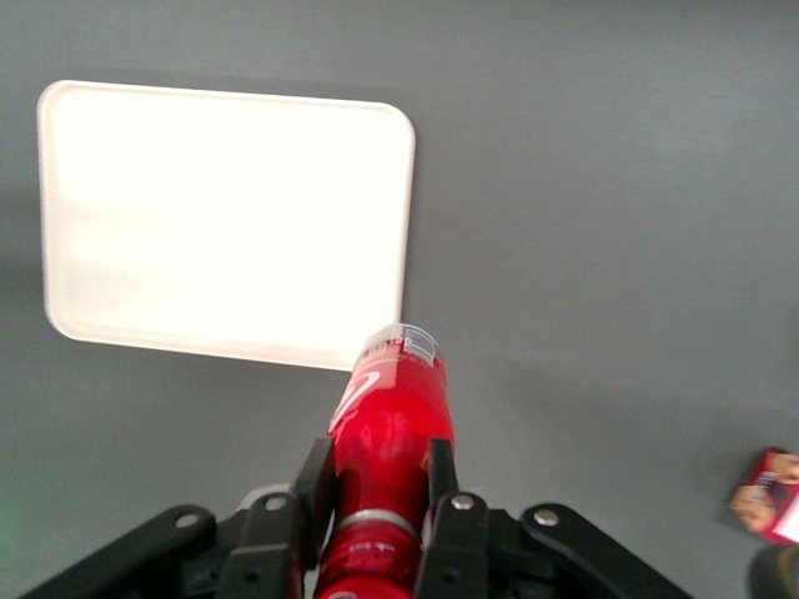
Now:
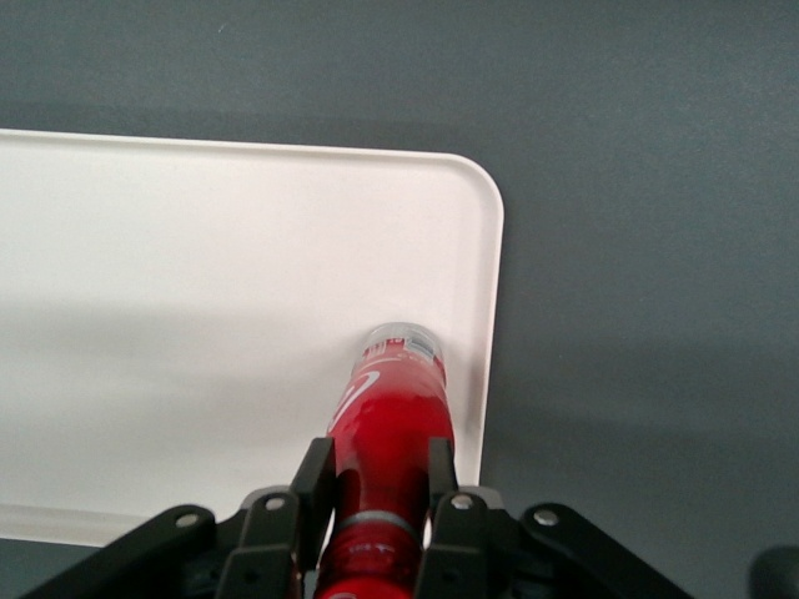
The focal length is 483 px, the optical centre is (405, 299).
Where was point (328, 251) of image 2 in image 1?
[311, 163]
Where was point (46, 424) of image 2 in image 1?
[133, 273]
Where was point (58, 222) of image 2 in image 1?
[147, 143]
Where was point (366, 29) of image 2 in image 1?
[335, 28]
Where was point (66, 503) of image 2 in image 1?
[143, 325]
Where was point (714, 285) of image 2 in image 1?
[546, 188]
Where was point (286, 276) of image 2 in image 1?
[285, 179]
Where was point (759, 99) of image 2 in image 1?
[569, 74]
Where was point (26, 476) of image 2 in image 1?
[119, 307]
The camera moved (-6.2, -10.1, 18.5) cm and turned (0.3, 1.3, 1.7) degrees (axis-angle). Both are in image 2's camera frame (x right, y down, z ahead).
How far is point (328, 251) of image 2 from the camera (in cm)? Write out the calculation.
Match in image 1: (311, 163)
Lens distortion: small
Corrected for the turn = (311, 163) rotated by (-0.3, -1.3, -1.7) degrees = (296, 168)
Parallax in y = 168 − 251 = -83 px
Pixels from centre = 168 − 299 = -131 px
Depth = (focal length × move down − pixels from centre × move ahead) / parallax = (483 × (-10.1) − (-131) × 18.5) / (-83) = (-4878.3 − (-2423.5)) / (-83) = -2454.8 / (-83) = 29.6 cm
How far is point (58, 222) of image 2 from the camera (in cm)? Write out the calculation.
Match in image 1: (147, 143)
Lens distortion: small
Corrected for the turn = (147, 143) rotated by (-0.3, -1.3, -1.7) degrees = (129, 152)
Parallax in x = 129 − 58 = 71 px
Pixels from centre = 129 − 405 = -276 px
Depth = (focal length × move right − pixels from centre × move ahead) / parallax = (483 × (-6.2) − (-276) × 18.5) / 71 = (-2994.6 − (-5106)) / 71 = 2111.4 / 71 = 29.7 cm
